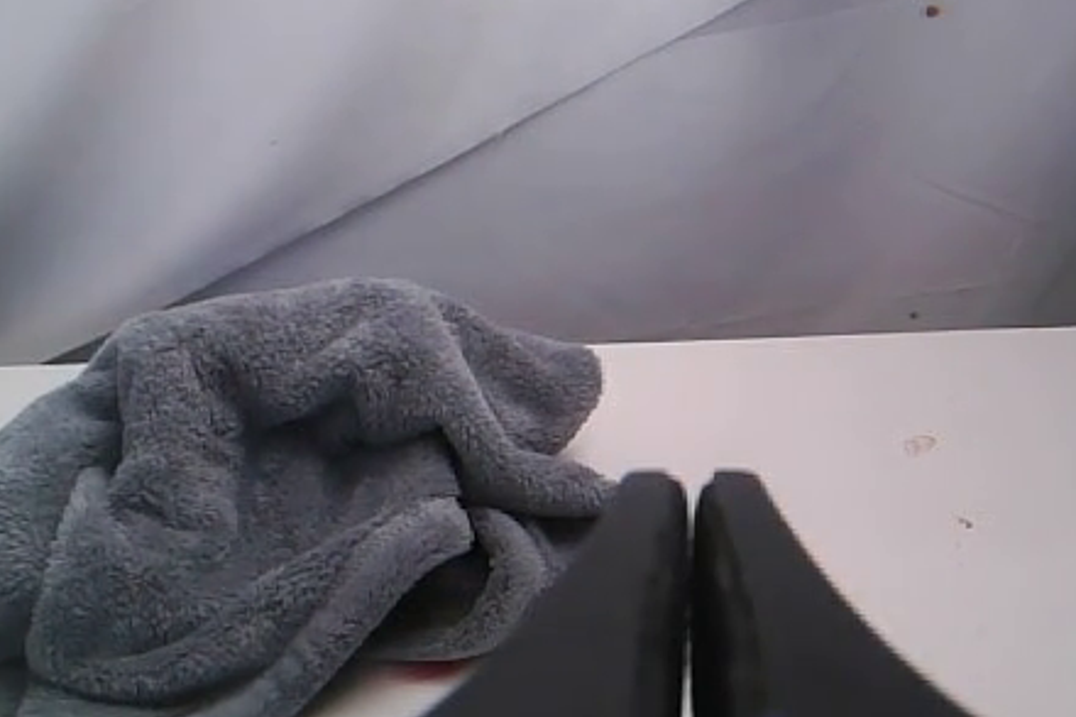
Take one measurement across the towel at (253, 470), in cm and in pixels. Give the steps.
Actual size ≈ 15.1 cm
Edge pixels: (186, 308), (336, 670)
Size in pixels = √((336 - 186)² + (670 - 308)²) = 392 px
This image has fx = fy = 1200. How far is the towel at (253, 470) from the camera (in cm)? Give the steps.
Depth = focal length × actual size / size in pixels = 1200 × 15.1 / 392 = 46.2 cm
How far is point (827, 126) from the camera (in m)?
0.932
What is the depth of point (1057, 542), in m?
0.505
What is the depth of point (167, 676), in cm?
42.0
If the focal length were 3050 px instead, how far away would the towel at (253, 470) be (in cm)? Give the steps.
Depth = focal length × actual size / size in pixels = 3050 × 15.1 / 392 = 117.5 cm
